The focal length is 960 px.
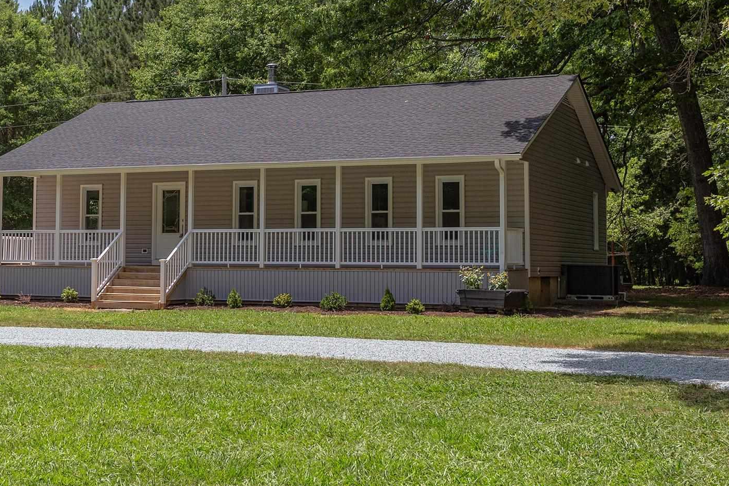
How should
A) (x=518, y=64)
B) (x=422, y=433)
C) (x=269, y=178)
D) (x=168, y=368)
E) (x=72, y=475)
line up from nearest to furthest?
(x=72, y=475), (x=422, y=433), (x=168, y=368), (x=269, y=178), (x=518, y=64)

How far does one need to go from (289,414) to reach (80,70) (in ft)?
148

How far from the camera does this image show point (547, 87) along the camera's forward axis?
908 inches

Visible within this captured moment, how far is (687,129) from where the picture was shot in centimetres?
2654

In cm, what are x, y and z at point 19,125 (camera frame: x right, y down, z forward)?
(-1689, -573, 4521)

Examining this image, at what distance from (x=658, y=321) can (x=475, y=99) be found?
774 cm

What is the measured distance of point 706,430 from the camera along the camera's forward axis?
7.44 metres

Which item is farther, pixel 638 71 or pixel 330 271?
pixel 638 71

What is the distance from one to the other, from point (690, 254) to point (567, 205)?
12275 mm

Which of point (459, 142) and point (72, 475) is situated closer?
point (72, 475)

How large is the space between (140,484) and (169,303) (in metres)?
15.9

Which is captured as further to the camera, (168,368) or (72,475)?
(168,368)

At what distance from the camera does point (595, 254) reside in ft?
91.3

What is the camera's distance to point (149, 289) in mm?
20737

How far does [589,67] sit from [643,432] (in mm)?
20668

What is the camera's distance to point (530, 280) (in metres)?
21.1

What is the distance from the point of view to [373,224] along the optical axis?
22.7 m

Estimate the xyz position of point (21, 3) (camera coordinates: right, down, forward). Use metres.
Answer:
(-18.79, -13.12, 50.16)

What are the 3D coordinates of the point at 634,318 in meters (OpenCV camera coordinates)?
(4.99, 1.37, 18.78)

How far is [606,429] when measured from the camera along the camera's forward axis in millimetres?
7302

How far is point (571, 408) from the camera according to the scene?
26.8 ft

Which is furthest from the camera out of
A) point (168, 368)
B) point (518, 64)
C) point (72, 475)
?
point (518, 64)

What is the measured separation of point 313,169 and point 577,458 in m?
17.1
